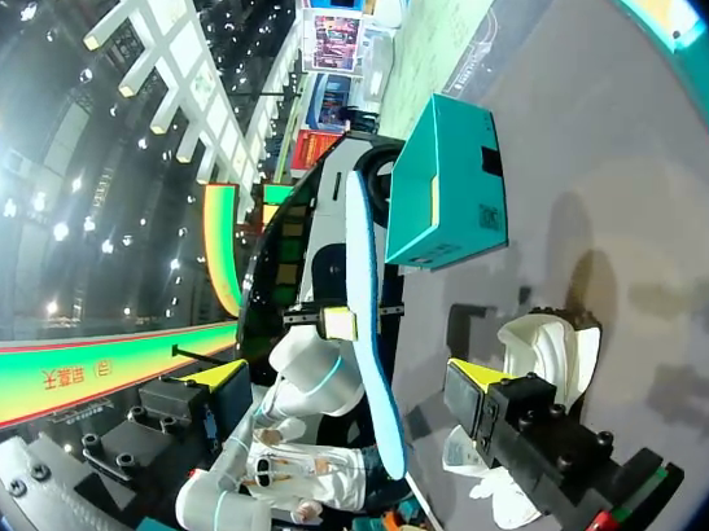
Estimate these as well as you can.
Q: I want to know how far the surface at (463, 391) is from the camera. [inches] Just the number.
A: 3.6
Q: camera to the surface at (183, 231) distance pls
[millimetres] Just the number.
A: 6304
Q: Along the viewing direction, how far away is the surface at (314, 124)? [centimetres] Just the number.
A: 688.2
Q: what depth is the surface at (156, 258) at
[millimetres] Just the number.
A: 5508
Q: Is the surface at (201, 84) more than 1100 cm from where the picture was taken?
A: No.
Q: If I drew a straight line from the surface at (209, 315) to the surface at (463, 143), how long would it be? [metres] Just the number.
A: 8.210
